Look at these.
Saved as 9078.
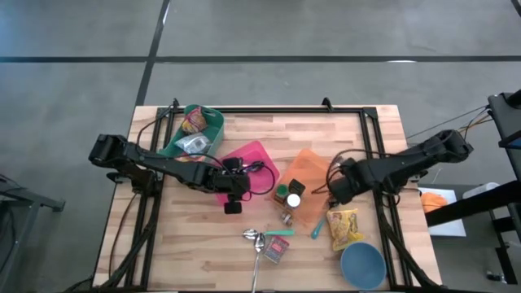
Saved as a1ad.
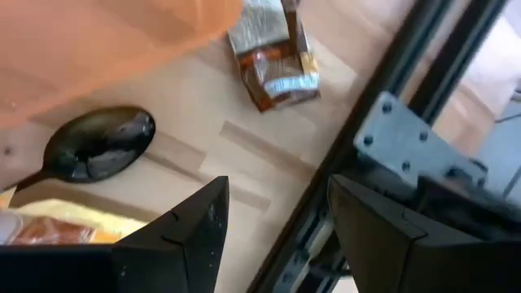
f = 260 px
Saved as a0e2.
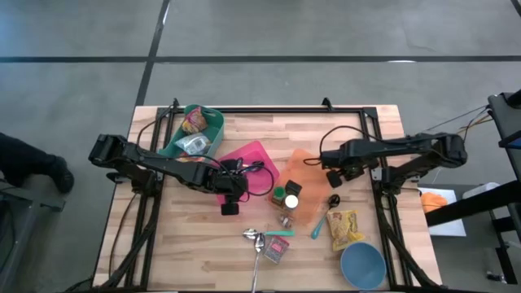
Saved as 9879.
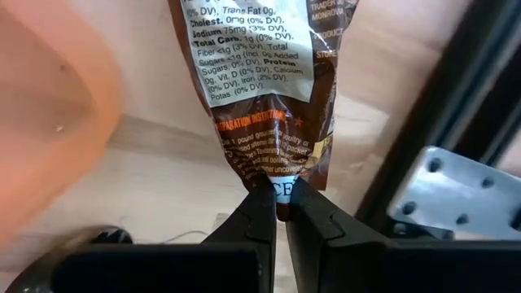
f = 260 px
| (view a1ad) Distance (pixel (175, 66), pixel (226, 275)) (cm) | 18 |
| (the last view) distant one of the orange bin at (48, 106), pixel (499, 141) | pixel (499, 141) |
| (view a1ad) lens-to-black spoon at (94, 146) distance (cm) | 16 |
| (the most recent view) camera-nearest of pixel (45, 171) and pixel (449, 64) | pixel (45, 171) |
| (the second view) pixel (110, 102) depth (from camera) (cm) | 17 |
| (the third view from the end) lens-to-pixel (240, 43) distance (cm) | 18 |
